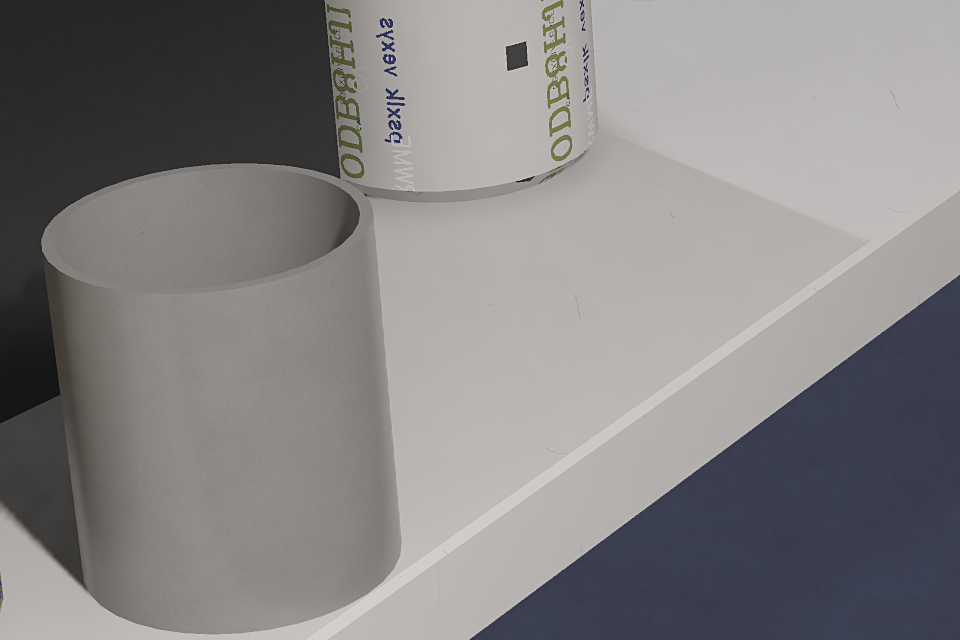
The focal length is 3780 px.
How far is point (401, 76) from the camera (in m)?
1.07
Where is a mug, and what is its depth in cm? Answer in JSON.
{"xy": [225, 396], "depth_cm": 84.1}
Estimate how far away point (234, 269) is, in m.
0.91
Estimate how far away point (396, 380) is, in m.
0.98
